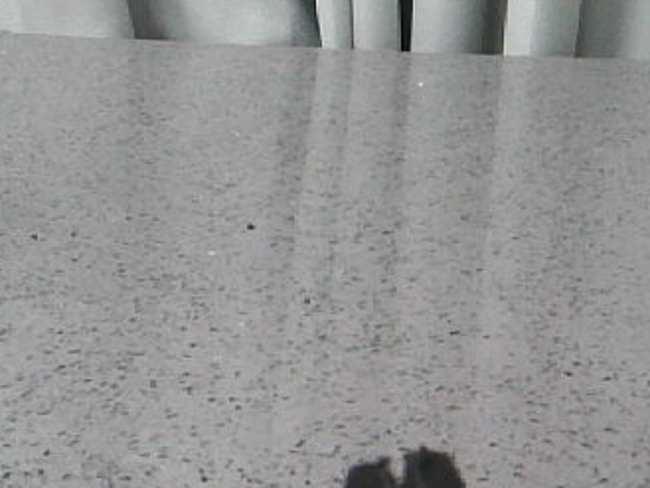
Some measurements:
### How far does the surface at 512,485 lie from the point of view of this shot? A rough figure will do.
232mm.

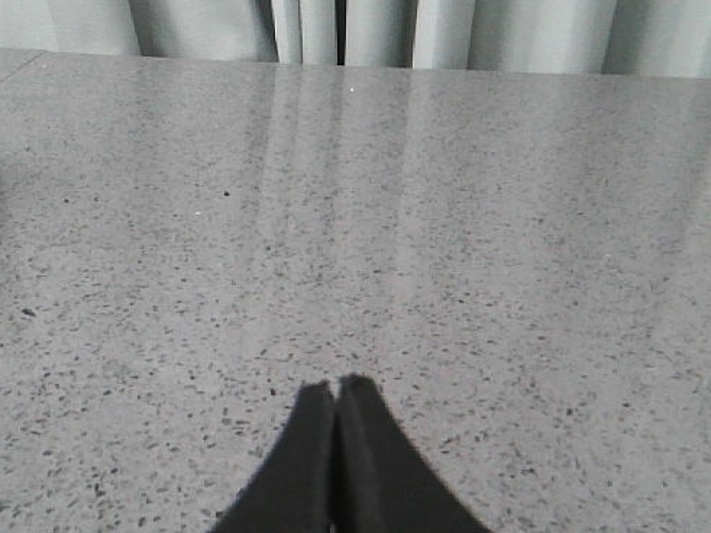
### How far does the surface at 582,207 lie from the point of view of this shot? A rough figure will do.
361mm.

